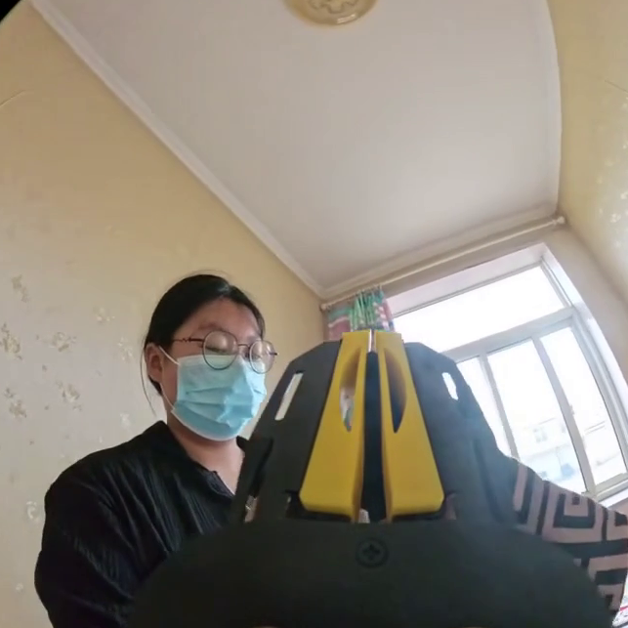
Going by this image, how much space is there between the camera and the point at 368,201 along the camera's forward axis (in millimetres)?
2479

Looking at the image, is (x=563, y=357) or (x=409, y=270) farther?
(x=409, y=270)

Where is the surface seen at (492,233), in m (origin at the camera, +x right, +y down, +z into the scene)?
(1.937, -0.946, 2.543)

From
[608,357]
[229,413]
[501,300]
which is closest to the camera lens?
[229,413]

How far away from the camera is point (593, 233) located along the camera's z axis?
1679 mm

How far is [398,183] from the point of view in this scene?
2.304 m

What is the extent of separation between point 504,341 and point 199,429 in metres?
2.765

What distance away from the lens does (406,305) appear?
301.6 centimetres

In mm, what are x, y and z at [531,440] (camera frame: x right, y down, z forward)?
(1856, 1091, 1689)

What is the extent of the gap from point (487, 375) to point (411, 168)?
6.822 ft

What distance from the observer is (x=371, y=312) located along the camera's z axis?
281.2 cm

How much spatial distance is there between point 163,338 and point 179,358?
5.2 cm

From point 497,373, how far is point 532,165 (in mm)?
2147

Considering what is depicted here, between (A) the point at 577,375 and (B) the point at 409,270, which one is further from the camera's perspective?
(B) the point at 409,270

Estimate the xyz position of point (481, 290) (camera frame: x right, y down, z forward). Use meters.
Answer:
(1.875, -0.301, 2.690)

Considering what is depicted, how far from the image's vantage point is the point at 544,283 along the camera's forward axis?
89.92 inches

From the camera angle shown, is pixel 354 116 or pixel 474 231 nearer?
pixel 354 116

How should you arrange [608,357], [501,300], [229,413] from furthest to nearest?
[501,300] > [608,357] > [229,413]

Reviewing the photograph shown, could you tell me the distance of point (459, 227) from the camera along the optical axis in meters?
2.621

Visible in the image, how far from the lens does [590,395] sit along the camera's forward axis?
1534 mm

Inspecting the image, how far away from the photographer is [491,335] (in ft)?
7.710

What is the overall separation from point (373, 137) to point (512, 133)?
1280mm

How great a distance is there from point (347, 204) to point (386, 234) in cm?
55.9
